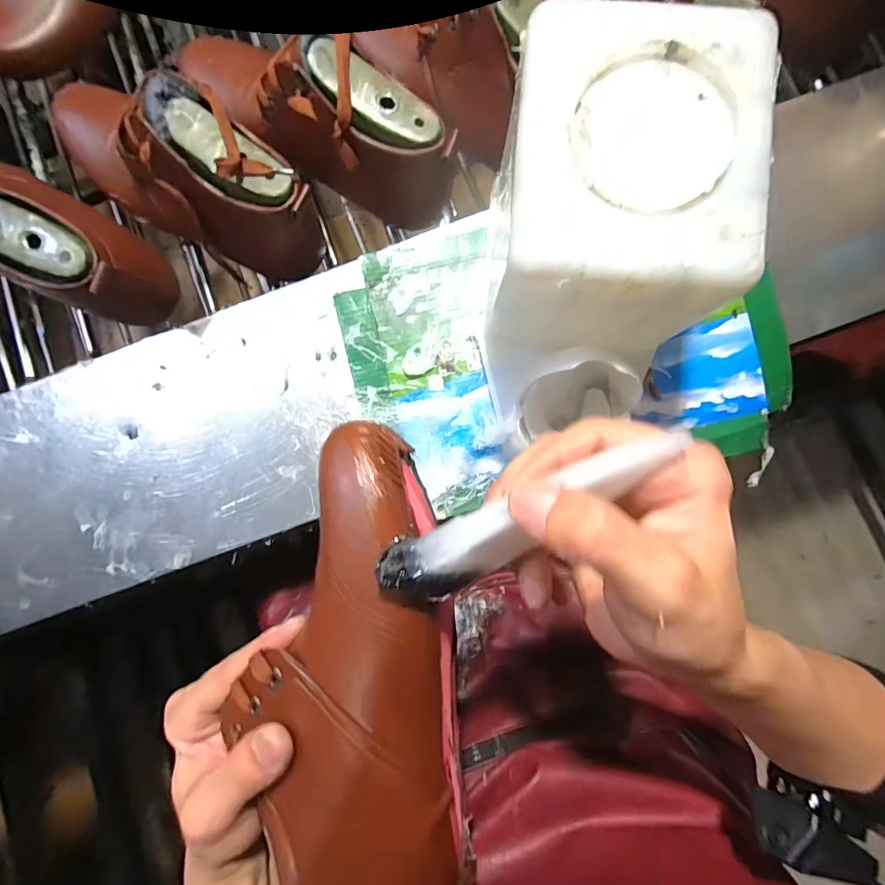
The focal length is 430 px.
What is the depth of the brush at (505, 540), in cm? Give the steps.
Edges: (376, 578), (693, 441)
True size parallel to the image plane ≈ 14.4 cm
Size in the image = √((693 - 376)² + (578 - 441)²) = 345 px
Distance from the camera = focal length × true size / size in the image = 430 × 14.4 / 345 = 17.9 cm
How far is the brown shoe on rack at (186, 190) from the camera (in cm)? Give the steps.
Edges: (79, 82), (308, 277)
True size parallel to the image plane ≈ 26.1 cm
Size in the image = √((308 - 79)² + (277 - 82)²) = 301 px
Distance from the camera = focal length × true size / size in the image = 430 × 26.1 / 301 = 37.3 cm
